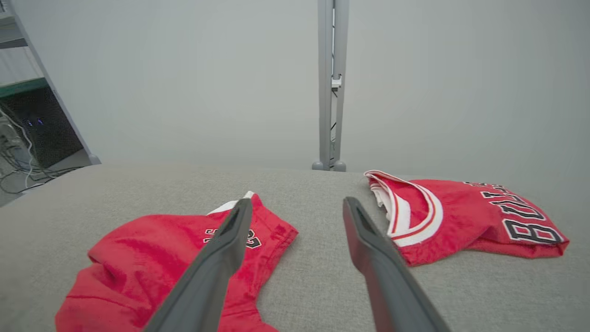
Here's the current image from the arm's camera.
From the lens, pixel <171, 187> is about 0.42 m away.
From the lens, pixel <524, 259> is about 0.25 m away.
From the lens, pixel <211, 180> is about 0.44 m away.
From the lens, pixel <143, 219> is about 0.26 m away.
